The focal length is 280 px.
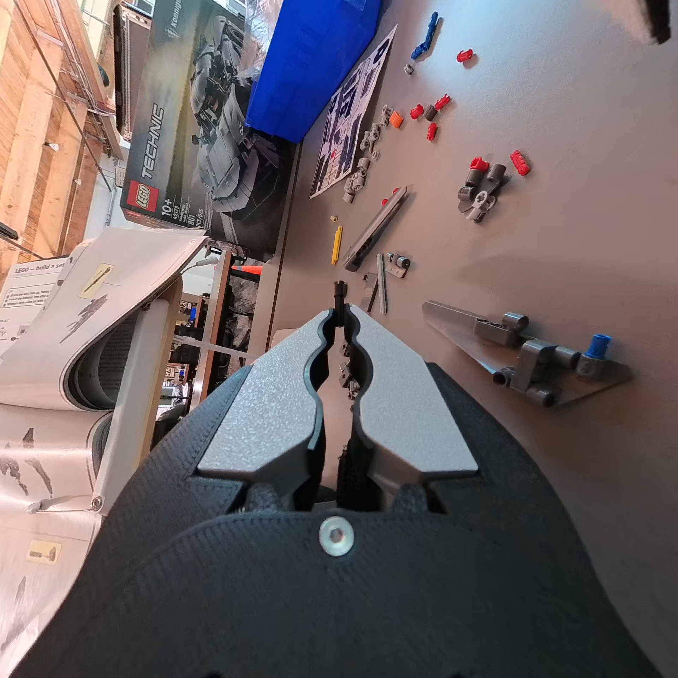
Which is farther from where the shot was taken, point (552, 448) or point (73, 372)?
point (73, 372)

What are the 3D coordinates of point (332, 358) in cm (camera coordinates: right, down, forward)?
(-0.7, 2.0, 29.4)

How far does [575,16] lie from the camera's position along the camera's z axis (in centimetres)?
13.6

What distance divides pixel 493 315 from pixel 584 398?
0.177 ft

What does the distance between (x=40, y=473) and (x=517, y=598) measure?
40.7cm

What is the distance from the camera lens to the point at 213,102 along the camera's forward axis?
50.1 cm

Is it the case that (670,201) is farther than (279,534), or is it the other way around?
(670,201)

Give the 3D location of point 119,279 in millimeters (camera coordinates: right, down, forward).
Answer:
(-259, -70, 336)

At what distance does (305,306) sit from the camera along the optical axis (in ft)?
1.264

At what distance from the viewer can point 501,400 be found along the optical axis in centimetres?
13.7

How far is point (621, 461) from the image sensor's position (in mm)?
98

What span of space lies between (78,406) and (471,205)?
0.348 metres

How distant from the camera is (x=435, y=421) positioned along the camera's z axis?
75 millimetres

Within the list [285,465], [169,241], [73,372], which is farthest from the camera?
[169,241]

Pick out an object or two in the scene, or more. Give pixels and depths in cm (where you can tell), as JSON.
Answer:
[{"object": "partly built grey panel assembly", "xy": [513, 352]}, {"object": "yellow axle", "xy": [337, 245], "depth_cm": 32.0}, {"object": "blue pin", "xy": [598, 346], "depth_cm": 10.2}, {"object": "open instruction booklet", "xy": [84, 311], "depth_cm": 32.0}, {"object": "long grey beam", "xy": [378, 227], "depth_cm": 24.5}, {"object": "small black pin", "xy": [340, 299], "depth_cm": 14.1}]

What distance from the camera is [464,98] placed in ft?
0.628

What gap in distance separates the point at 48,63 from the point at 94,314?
22.708 ft

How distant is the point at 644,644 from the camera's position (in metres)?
0.087
